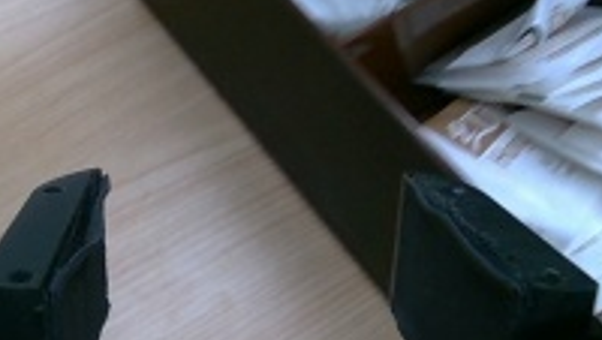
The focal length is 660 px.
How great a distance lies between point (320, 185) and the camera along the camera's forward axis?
19.2 centimetres

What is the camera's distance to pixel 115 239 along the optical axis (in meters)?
0.19

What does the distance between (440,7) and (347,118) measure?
52 millimetres

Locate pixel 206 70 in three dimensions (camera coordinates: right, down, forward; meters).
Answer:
(-0.032, -0.033, 0.217)

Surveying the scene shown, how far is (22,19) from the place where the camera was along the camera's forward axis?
22.0cm

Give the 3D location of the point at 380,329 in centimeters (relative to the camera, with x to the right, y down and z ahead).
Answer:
(2.2, 4.5, 19.0)

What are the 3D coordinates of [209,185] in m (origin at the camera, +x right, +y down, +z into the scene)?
(-0.029, 0.005, 0.202)

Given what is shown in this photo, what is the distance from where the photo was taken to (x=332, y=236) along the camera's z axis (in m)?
0.20

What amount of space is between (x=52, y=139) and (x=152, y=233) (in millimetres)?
46

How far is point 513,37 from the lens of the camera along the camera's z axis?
21.0 cm

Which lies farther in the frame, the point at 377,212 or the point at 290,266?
the point at 290,266

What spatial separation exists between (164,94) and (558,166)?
0.12 meters

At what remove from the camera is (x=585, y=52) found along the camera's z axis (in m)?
0.20

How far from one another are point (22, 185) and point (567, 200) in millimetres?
154

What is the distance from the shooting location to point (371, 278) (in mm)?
195

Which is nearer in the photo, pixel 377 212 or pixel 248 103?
pixel 377 212

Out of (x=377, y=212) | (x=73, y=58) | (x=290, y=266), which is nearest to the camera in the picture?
(x=377, y=212)

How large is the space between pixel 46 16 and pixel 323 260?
12.9 cm

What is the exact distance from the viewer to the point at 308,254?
0.645 ft

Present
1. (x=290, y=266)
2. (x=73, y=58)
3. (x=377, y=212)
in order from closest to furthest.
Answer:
1. (x=377, y=212)
2. (x=290, y=266)
3. (x=73, y=58)

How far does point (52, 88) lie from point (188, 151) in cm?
5.1

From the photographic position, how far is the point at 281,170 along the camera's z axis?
208 millimetres

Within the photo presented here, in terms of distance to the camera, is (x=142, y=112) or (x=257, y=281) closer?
(x=257, y=281)
